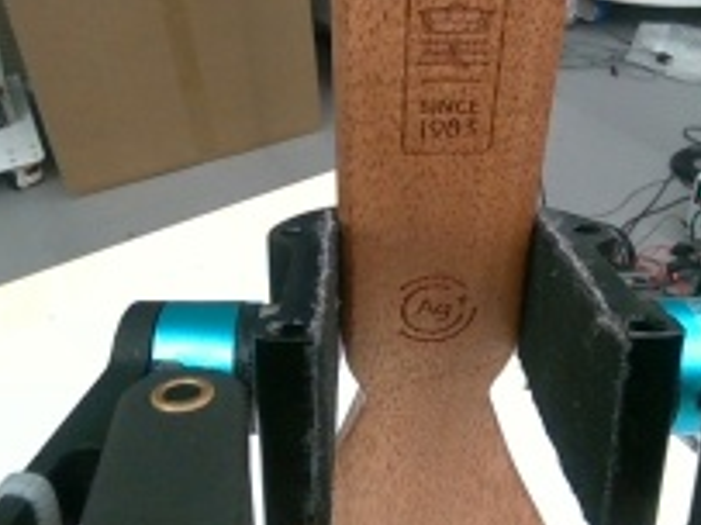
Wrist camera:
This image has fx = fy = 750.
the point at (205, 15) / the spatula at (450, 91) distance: 191.6 centimeters
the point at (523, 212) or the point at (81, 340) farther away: The point at (81, 340)
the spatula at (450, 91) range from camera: 8.4 centimeters
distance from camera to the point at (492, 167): 8.9 centimeters
